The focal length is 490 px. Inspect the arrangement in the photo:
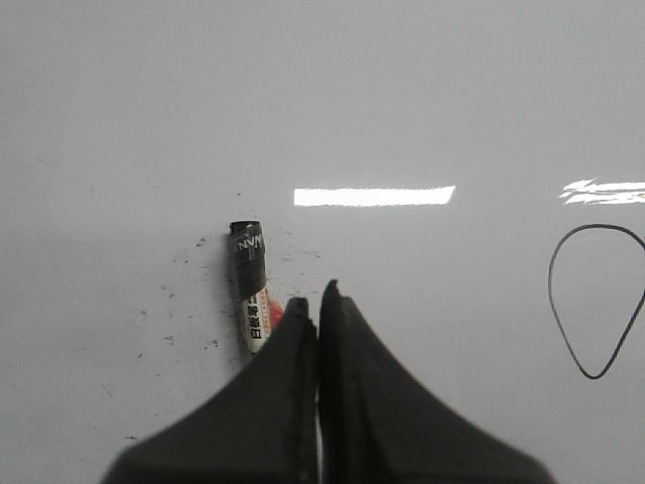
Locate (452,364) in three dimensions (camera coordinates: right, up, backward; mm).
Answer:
(93, -105, -359)

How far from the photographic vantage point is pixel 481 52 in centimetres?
35.5

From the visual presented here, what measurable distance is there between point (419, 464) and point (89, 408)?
13.11 inches

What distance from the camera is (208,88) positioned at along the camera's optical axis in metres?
0.332

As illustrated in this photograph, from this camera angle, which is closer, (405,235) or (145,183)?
(145,183)

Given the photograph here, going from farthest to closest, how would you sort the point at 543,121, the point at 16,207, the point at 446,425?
the point at 543,121 → the point at 16,207 → the point at 446,425

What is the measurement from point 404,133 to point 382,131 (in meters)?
0.016

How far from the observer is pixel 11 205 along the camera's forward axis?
318mm

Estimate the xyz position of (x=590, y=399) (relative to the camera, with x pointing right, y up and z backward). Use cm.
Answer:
(19.9, -13.4, -37.2)

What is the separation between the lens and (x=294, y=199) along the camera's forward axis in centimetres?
34.2

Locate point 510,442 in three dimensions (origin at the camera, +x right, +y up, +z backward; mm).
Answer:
(138, -163, -366)

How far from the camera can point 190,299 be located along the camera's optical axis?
334 millimetres

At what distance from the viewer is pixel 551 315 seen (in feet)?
1.203

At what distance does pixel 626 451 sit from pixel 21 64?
506 millimetres

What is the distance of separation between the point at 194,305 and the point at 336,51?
7.80 inches

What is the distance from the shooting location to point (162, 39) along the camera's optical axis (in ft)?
1.070

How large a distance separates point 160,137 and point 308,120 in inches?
3.92

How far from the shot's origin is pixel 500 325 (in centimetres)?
36.3

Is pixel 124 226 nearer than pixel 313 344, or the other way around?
pixel 313 344

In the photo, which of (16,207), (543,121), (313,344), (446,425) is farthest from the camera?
(543,121)

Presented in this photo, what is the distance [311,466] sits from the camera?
66 millimetres

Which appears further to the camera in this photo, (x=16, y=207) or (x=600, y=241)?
(x=600, y=241)

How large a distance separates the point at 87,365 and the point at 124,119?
0.535 feet
